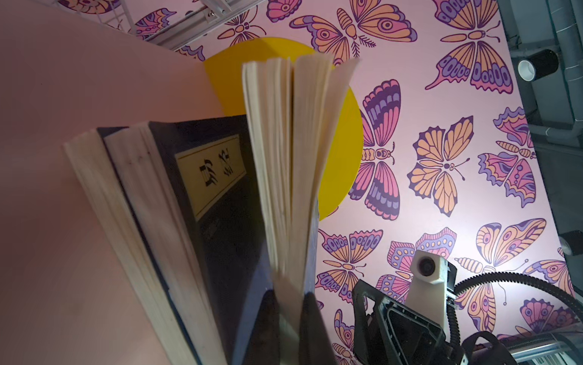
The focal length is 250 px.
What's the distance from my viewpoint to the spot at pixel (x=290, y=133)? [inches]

3.0 inches

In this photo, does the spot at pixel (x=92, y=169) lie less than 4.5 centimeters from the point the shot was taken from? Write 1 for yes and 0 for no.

0

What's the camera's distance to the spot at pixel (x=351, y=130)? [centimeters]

25.6 centimeters

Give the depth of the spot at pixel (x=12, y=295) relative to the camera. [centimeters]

7.2 centimeters

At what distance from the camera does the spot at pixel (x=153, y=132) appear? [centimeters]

8.9 centimeters

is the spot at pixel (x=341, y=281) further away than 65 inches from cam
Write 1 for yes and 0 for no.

0

